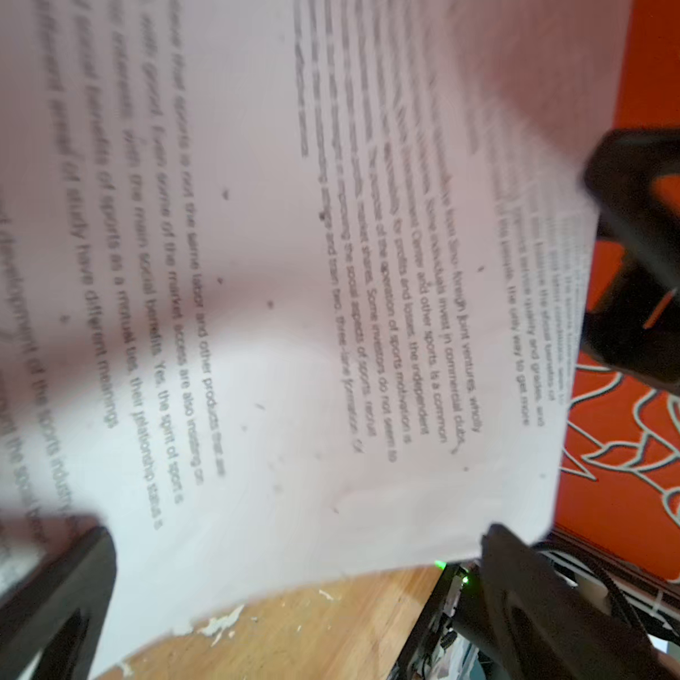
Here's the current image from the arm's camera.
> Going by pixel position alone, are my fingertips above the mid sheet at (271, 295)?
no
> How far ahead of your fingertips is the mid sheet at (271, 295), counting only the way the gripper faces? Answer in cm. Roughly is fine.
4
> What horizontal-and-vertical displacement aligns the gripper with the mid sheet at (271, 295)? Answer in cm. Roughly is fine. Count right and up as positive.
+0, +5
